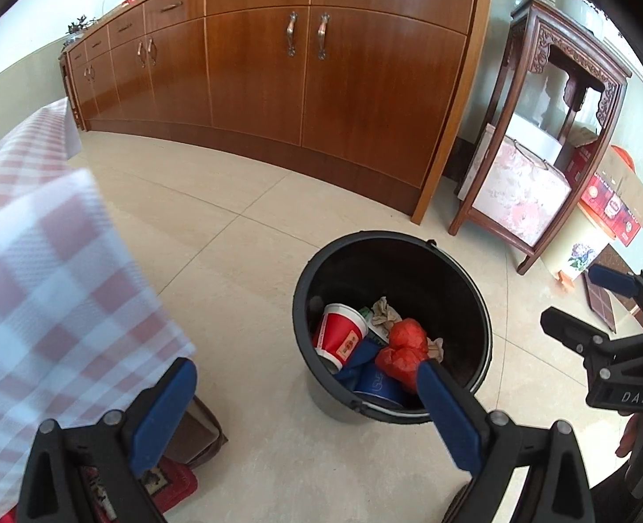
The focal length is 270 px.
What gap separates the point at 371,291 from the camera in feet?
1.392

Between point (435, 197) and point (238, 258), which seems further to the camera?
point (435, 197)

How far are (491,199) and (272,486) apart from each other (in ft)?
2.772

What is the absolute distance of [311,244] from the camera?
2.164 feet

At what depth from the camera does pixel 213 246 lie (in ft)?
2.048

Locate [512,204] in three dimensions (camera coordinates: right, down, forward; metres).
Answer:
(0.542, -0.172, 0.611)

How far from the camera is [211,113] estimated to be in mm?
818

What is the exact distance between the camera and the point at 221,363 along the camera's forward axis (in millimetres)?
442

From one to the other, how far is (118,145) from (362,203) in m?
1.297

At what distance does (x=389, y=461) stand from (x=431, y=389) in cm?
40.1

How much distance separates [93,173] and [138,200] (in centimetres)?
49.5

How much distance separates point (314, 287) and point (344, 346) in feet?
0.328

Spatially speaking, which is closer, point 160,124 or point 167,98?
point 167,98

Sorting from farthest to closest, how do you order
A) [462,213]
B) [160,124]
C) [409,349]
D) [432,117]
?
[160,124], [462,213], [432,117], [409,349]

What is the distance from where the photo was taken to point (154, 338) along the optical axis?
98 millimetres

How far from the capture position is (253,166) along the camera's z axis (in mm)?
878

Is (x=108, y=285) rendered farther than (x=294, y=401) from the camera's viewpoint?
No

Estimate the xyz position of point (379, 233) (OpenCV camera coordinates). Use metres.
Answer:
(0.077, -0.038, 0.349)

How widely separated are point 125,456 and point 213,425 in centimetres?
29.5

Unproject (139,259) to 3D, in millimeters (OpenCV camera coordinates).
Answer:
(-464, -15, 577)

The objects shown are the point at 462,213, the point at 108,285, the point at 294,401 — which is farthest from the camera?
the point at 462,213

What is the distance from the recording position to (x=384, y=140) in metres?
0.646

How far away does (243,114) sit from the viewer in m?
0.774
